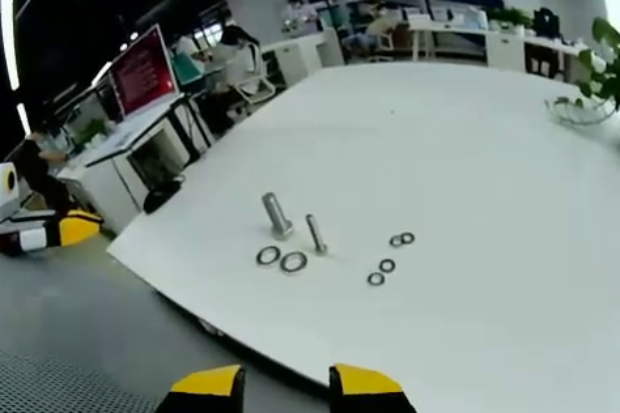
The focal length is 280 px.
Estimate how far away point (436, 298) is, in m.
0.246
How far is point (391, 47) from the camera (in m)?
3.361
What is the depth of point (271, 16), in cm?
388.3
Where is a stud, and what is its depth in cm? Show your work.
Location: (275, 212)
Endpoints: (265, 194), (287, 237)
Size in pixels = √((287 − 265)² + (237 − 194)²) = 48 px
Physical size ≈ 6.8 cm
Distance = focal length × physical size / size in pixels = 280 × 6.8 / 48 = 39.7 cm
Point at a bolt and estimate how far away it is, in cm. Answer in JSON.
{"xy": [317, 234], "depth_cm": 33.0}
